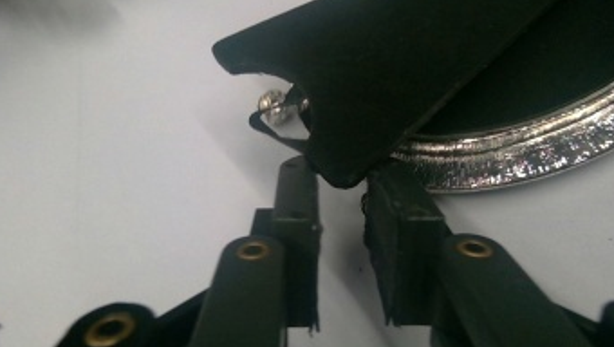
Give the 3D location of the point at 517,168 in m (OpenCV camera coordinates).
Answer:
(0.062, -0.001, 0.115)

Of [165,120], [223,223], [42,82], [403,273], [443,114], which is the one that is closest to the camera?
[403,273]

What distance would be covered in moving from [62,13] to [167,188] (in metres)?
0.16

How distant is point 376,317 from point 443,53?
0.08m

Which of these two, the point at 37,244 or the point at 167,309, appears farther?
the point at 37,244

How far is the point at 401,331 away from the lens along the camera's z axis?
0.349ft

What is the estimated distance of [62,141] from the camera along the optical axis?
0.591ft

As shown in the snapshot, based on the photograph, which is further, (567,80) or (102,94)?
(102,94)

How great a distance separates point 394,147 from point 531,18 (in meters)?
0.06

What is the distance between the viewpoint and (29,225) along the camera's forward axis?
0.16 metres

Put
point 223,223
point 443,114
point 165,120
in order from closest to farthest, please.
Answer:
point 443,114 < point 223,223 < point 165,120

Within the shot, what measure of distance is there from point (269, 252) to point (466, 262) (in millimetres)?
33

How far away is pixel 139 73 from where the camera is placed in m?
0.19

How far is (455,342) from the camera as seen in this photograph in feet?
0.22

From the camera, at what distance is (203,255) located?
0.438 feet

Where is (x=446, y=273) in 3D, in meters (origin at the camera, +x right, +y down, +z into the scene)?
(0.024, 0.017, 0.066)

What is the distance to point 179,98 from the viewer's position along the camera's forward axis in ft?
0.56

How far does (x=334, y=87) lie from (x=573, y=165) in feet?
0.24

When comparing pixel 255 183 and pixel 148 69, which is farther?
pixel 148 69

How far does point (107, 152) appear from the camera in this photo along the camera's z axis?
0.17m

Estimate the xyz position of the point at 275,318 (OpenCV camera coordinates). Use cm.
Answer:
(-0.4, 2.0, 5.4)

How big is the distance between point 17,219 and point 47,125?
0.160 feet

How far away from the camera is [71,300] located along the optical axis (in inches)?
5.49
